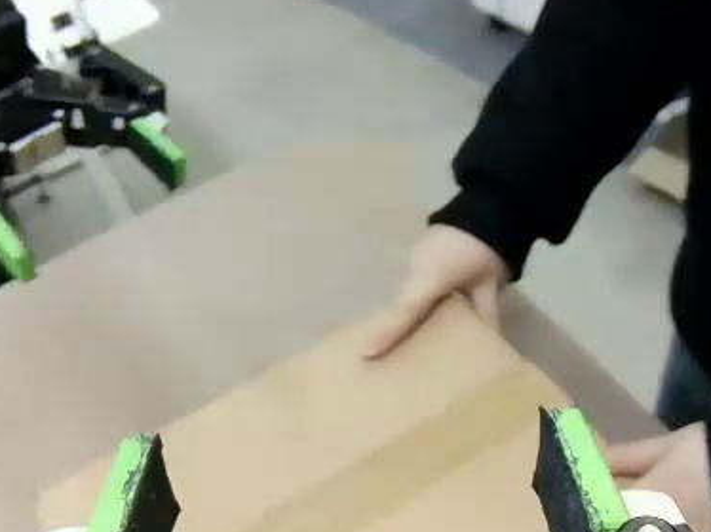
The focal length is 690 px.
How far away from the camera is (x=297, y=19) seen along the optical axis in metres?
2.910

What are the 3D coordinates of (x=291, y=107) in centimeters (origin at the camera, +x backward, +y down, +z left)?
(-239.4, -56.2, 22.2)

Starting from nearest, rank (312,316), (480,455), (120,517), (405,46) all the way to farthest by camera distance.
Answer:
(120,517) → (480,455) → (312,316) → (405,46)

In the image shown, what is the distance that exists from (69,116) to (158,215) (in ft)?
1.663

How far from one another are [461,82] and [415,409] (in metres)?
2.004

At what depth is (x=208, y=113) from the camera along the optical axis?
8.102 ft

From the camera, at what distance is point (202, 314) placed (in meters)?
0.693

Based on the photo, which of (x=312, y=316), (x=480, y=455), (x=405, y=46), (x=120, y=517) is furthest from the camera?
(x=405, y=46)

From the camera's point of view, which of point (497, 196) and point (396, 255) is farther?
point (396, 255)

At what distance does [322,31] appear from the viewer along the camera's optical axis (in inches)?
109.64

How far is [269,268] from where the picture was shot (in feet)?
2.369

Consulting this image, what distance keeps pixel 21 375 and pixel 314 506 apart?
1.400ft

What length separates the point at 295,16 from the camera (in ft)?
9.701

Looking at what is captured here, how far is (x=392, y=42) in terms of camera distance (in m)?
2.594

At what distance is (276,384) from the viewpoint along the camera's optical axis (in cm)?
48.1

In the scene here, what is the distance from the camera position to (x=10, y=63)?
32.1 centimetres

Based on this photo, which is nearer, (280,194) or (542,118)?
(542,118)

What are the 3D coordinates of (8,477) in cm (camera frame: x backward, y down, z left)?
(-58.0, 20.2, 32.9)

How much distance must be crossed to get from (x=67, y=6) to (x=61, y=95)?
5.186 feet

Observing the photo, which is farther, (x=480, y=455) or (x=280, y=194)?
(x=280, y=194)

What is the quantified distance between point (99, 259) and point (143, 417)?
0.862 ft

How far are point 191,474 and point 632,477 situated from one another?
282mm

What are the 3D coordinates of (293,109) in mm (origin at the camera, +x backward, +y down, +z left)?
(-2378, -551, 214)
